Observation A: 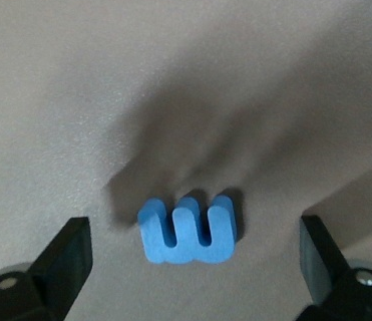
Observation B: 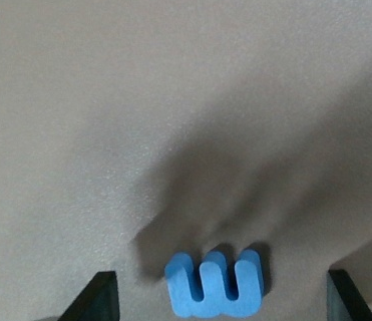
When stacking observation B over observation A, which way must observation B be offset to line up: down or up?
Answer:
Up.
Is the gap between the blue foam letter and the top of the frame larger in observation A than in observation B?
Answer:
No.
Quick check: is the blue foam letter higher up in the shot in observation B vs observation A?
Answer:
No.
